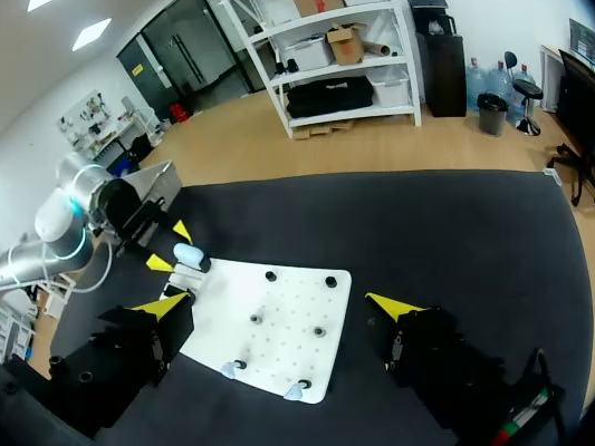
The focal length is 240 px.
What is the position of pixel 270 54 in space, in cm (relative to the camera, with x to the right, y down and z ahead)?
(-34.7, -235.7, 267.1)

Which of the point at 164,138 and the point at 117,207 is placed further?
the point at 164,138

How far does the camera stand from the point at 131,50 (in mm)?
2782

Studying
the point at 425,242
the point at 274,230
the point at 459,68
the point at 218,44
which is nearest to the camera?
the point at 425,242

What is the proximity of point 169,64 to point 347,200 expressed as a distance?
4.580m

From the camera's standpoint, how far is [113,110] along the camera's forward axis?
3.161 meters

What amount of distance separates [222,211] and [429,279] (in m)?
0.373

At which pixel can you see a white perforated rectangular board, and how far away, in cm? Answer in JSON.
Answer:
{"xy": [213, 340], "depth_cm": 27.1}

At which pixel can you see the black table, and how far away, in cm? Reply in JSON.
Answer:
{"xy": [447, 235], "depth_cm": 26.0}

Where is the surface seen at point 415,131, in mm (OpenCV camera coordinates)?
(916, -697, 1556)

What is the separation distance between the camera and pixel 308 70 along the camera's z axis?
151.4cm

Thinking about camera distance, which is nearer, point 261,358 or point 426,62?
point 261,358

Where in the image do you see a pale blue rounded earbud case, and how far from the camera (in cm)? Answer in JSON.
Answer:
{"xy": [188, 254], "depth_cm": 32.4}

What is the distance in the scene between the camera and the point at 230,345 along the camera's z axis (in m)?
0.261

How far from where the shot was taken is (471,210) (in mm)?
264

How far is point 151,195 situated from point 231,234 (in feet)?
0.857

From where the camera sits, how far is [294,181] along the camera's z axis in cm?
42.8

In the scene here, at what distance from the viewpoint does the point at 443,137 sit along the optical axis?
1.415 m

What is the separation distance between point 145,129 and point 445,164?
4.685 m

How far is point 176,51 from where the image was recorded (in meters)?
2.881
